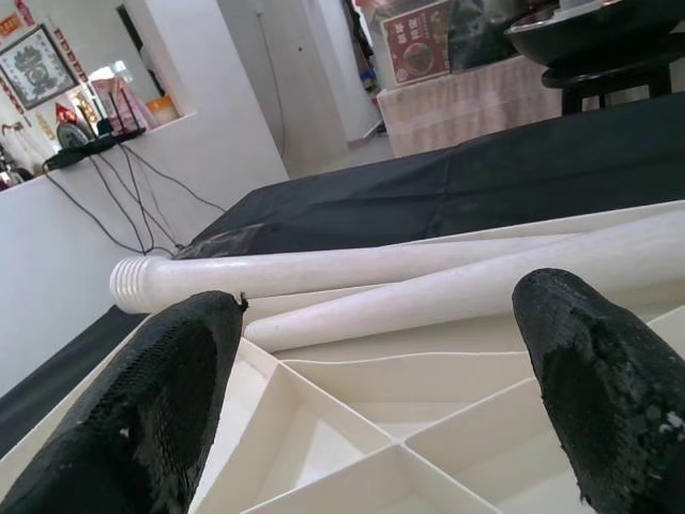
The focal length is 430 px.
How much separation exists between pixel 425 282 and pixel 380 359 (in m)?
0.048

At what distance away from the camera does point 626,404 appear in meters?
0.064

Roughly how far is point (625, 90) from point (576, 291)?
1052 mm

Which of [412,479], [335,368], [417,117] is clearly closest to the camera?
[412,479]

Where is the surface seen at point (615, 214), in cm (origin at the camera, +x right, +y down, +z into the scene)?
(16.1, -2.4, 25.6)

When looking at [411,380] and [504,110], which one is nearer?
[411,380]

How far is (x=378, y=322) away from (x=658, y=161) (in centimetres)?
30.2

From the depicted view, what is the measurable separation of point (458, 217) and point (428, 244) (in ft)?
0.426

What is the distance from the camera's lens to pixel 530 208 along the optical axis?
370 millimetres

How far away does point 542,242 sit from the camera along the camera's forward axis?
254 millimetres

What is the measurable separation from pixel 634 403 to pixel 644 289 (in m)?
0.161

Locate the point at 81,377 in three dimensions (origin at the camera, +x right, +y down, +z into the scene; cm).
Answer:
(-22.8, 10.7, 39.0)

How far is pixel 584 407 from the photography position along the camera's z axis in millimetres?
73

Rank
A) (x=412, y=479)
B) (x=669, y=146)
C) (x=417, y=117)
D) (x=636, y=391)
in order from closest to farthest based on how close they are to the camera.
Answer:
(x=636, y=391), (x=412, y=479), (x=669, y=146), (x=417, y=117)

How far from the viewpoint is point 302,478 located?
20.2 centimetres

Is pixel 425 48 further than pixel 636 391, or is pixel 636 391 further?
pixel 425 48

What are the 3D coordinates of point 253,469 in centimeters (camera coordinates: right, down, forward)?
(-4.0, 9.8, 20.4)

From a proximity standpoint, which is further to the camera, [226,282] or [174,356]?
[226,282]

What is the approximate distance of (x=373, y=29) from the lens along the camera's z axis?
126.7 centimetres

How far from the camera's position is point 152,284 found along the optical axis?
1.104ft

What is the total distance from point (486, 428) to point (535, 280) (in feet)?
0.350

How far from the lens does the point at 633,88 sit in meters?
0.900

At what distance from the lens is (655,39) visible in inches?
32.28
